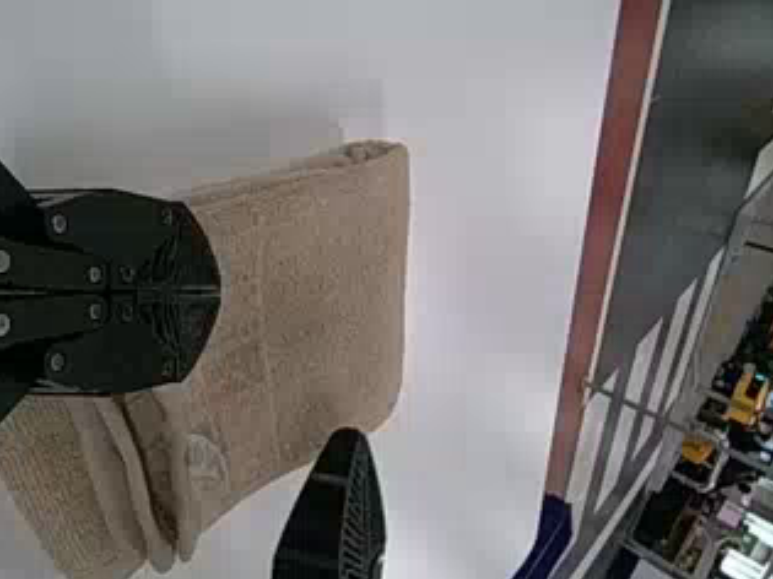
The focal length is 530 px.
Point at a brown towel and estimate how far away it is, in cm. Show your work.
Pixel: (128, 469)
Opposite edges: (13, 497), (406, 225)
Apparent size = sqrt((406 - 13)**2 + (497 - 225)**2) = 478 px
Actual size ~ 20.7 cm
Distance = focal length * actual size / apparent size = 530 * 20.7 / 478 = 23.0 cm
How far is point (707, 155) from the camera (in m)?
4.027
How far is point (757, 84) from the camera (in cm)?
442.9
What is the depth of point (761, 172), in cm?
583.1
